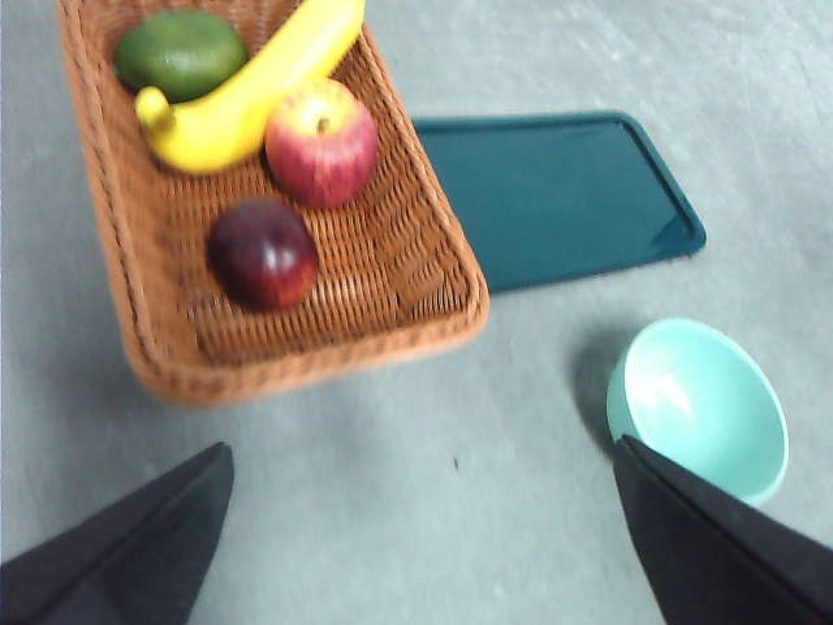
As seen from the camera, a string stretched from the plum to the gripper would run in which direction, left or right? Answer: right
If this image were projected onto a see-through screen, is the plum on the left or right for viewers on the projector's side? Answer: left
